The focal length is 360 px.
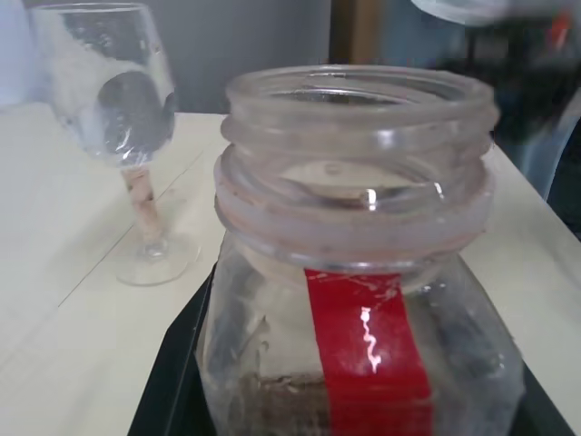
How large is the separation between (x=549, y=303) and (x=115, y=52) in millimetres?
316

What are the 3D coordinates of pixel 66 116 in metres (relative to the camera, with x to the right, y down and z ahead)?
(-0.126, -0.059, 0.200)

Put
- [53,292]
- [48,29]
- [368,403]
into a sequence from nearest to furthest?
1. [368,403]
2. [48,29]
3. [53,292]

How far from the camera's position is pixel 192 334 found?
0.231ft

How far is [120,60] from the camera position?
7.28 inches

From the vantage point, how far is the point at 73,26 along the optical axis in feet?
0.561

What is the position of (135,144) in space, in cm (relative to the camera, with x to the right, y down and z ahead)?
(-9.3, -4.6, 21.5)

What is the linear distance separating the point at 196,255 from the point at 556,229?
318 mm

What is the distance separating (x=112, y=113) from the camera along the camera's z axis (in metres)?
0.198

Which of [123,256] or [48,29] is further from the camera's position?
[123,256]

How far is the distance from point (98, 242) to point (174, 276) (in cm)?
9.1

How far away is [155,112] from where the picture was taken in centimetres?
21.1

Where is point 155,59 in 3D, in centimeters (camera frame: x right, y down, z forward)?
(-7.5, -9.0, 19.9)

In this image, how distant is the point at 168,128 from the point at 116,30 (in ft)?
0.199

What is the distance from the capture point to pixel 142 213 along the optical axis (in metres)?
0.264

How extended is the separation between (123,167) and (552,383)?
287 mm

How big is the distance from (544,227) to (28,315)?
42.1 centimetres

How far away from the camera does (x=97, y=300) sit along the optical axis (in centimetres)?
25.8

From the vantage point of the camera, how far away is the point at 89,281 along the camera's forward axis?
0.274 metres

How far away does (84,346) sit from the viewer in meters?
0.224

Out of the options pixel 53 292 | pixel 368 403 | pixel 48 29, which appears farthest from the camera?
pixel 53 292

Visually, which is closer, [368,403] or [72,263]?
[368,403]
